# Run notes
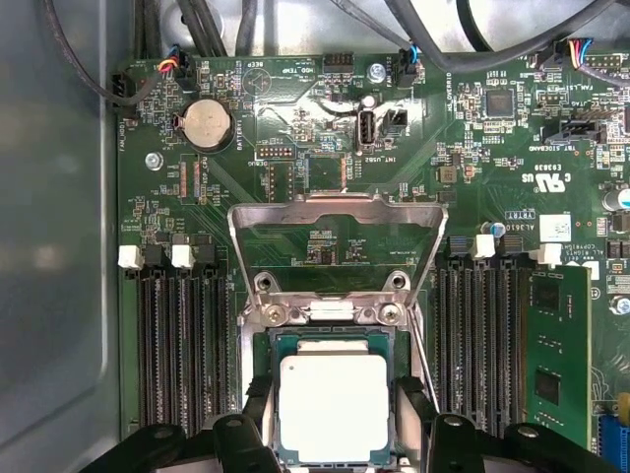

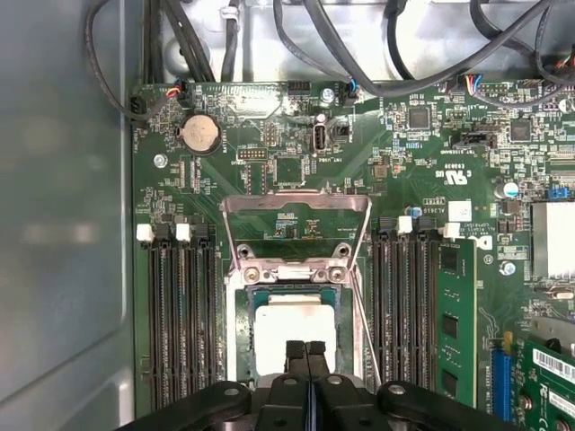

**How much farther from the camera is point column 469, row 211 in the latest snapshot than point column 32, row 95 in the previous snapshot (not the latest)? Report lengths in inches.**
3.2 in

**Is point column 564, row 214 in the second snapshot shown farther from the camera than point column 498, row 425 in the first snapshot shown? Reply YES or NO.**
YES

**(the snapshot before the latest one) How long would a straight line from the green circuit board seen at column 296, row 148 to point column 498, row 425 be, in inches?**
5.6 in

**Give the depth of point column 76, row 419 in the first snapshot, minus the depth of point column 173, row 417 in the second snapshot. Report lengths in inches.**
1.9 in

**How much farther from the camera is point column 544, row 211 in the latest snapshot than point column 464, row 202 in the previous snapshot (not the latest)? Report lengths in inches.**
1.0 in

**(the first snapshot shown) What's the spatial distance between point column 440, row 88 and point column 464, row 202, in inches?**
1.9 in

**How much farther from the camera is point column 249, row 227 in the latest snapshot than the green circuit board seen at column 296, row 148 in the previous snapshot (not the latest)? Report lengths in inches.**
1.4 in

